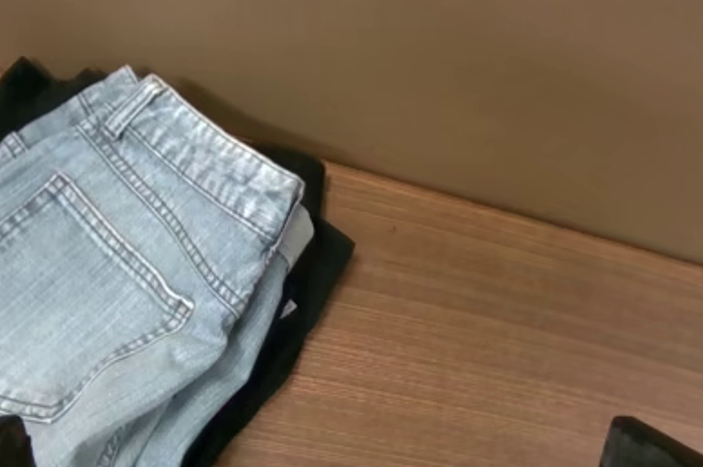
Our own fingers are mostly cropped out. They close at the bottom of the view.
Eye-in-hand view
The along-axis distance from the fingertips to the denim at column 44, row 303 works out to 238 mm.
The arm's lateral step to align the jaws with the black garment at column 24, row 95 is 227 mm to the left.
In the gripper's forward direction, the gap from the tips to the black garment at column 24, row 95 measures 379 mm.
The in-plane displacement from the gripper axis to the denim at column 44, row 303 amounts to 172 mm to the left and 124 mm down.
